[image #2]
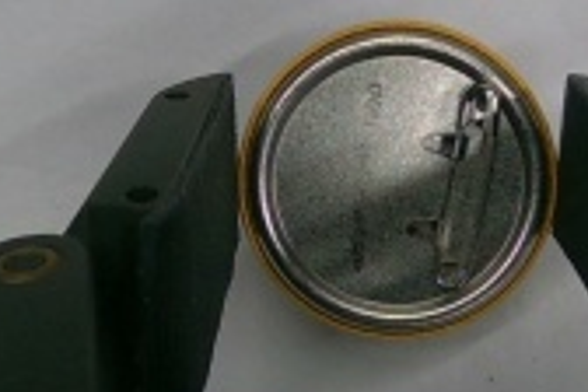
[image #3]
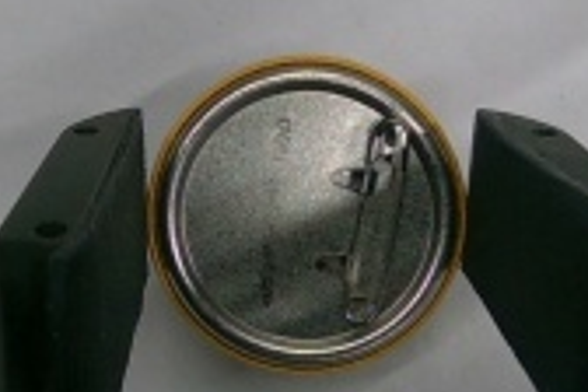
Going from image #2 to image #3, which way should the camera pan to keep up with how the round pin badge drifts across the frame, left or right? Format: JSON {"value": "left"}
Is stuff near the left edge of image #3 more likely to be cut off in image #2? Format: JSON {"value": "no"}
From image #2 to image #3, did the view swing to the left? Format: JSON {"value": "no"}
